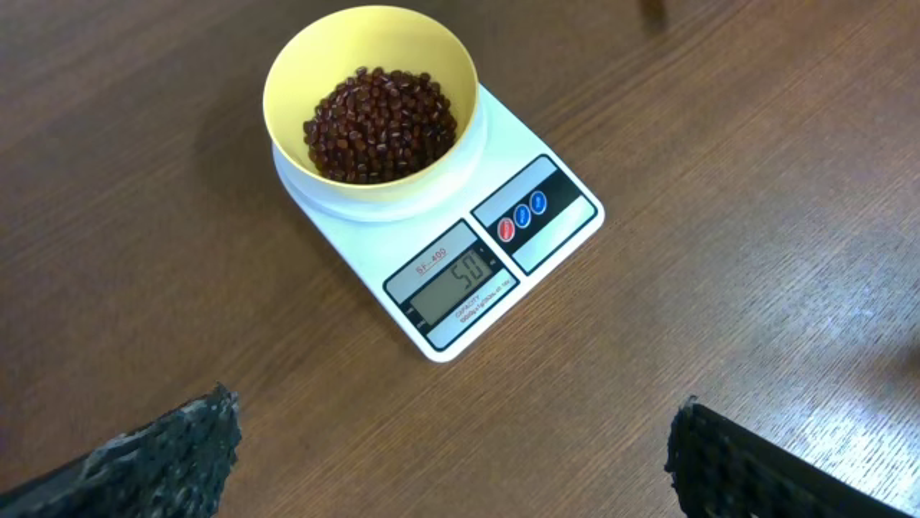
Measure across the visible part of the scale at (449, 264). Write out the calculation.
True span ≈ 15.1 cm
Opposite edges: (350, 265), (517, 119)
Span in the image = √((517 − 350)² + (265 − 119)²) = 222 px
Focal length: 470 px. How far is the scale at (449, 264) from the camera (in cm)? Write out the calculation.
Distance = focal length × true span / span in the image = 470 × 15.1 / 222 = 32.0 cm
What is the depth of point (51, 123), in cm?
35.2
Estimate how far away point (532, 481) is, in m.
0.272
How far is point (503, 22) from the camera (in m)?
0.382
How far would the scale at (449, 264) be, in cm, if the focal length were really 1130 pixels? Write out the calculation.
Distance = focal length × true span / span in the image = 1130 × 15.1 / 222 = 76.9 cm
